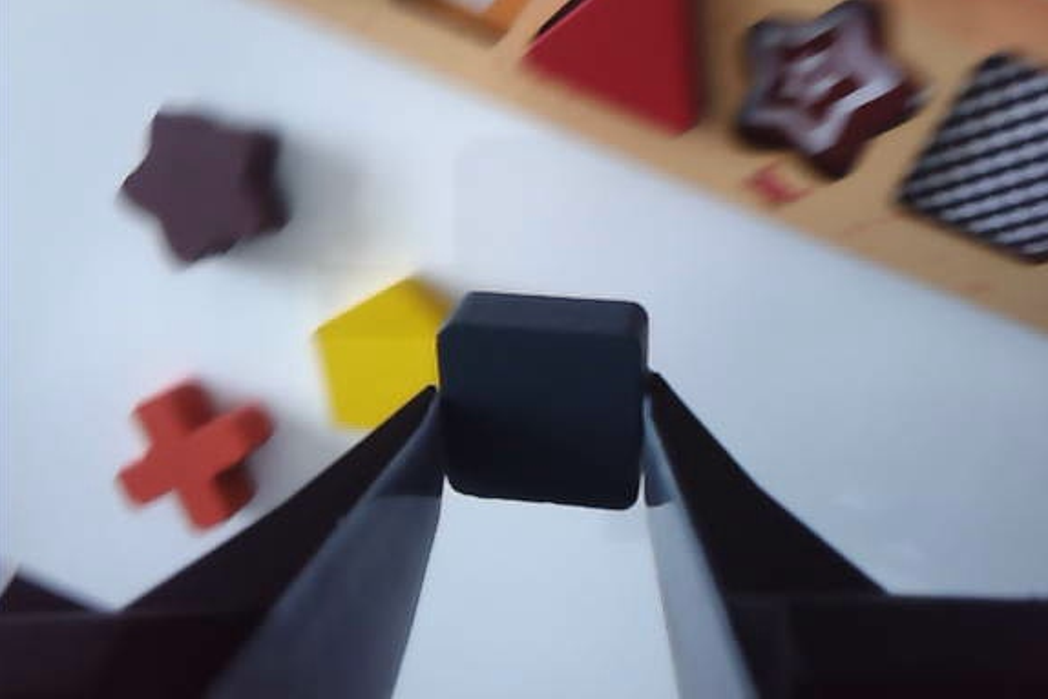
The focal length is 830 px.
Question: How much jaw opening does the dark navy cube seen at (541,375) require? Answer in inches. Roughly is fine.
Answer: 1 in, roughly.

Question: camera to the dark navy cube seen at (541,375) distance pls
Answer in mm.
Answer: 116 mm, roughly.

